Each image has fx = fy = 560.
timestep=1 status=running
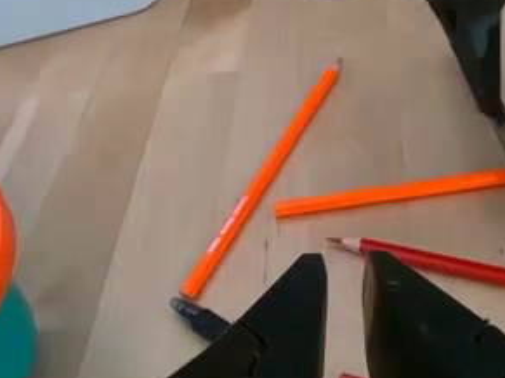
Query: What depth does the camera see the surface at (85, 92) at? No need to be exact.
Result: It's 37 cm away.
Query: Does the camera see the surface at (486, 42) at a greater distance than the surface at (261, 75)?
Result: No
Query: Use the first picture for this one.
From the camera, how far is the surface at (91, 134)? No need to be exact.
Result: Somewhere near 34 cm.
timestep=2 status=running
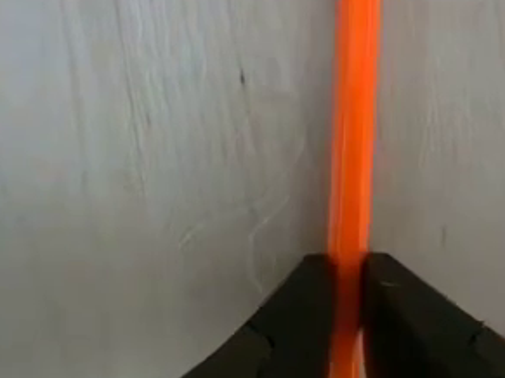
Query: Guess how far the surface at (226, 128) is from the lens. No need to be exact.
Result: It's roughly 9 cm from the lens.
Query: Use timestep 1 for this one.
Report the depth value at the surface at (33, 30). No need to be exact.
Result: Estimated at 41 cm.
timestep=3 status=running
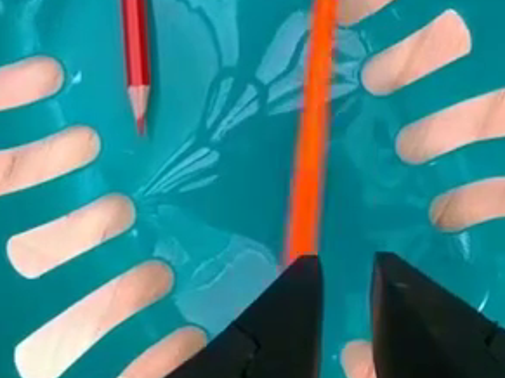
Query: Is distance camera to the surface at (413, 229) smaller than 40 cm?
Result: Yes
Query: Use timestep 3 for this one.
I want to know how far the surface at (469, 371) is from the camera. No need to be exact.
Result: 6 cm.
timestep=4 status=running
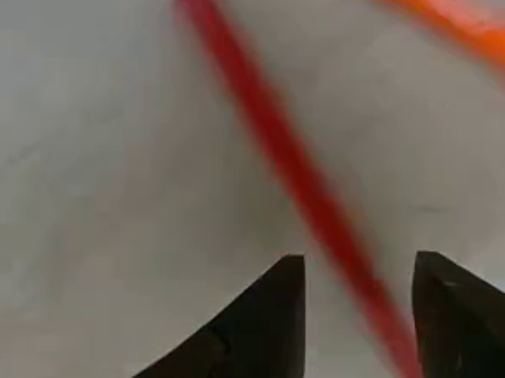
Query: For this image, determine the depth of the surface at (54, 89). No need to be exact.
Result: Depth: 11 cm.
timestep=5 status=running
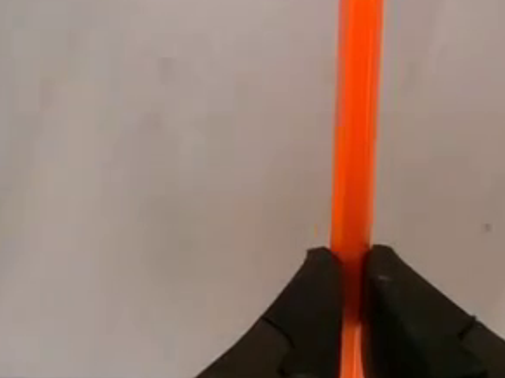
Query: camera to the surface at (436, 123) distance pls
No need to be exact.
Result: Close to 16 cm.
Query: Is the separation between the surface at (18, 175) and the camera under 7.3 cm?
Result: No
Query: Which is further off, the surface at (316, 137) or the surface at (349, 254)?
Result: The surface at (316, 137), by depth.
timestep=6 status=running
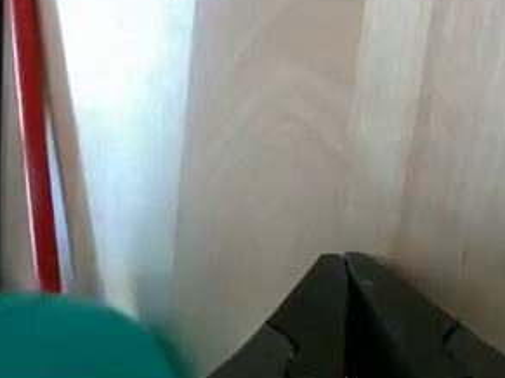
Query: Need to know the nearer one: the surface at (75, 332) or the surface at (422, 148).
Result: The nearer one is the surface at (422, 148).
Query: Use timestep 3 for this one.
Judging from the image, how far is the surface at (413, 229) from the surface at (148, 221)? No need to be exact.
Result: Around 9 cm, point to point.
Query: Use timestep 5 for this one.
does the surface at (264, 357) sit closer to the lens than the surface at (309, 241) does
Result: Yes
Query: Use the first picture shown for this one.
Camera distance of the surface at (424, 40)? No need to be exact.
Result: Maybe 33 cm.
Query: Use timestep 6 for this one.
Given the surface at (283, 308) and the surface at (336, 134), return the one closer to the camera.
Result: The surface at (283, 308) is in front.
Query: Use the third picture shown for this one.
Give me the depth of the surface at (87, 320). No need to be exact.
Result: That's 19 cm.
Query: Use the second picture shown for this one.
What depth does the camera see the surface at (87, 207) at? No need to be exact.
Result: 9 cm from the camera.
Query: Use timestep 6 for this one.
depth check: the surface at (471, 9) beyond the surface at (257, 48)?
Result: No
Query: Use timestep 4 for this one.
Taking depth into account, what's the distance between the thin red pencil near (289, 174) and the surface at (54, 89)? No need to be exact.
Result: Straight line: 5 cm.
